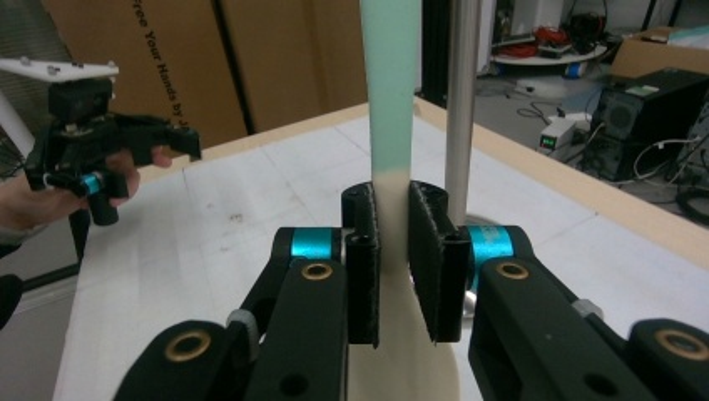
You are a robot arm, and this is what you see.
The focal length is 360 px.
Where along the depth axis is the point at x=550, y=211, counting from the camera in m? Tell me briefly.
Maybe 0.39 m.
How far off is the point at x=624, y=57 from whoever took this picture in m? Answer in a sentence.
It's roughly 2.14 m from the lens.
distance from the point at x=550, y=211 to the point at x=403, y=146 in m? Tell me briefly.
Roughly 0.36 m in a straight line.
Which of the two, the point at x=582, y=361 or the point at x=539, y=55, is further from the camera? Answer in a sentence.
The point at x=539, y=55 is the more distant one.
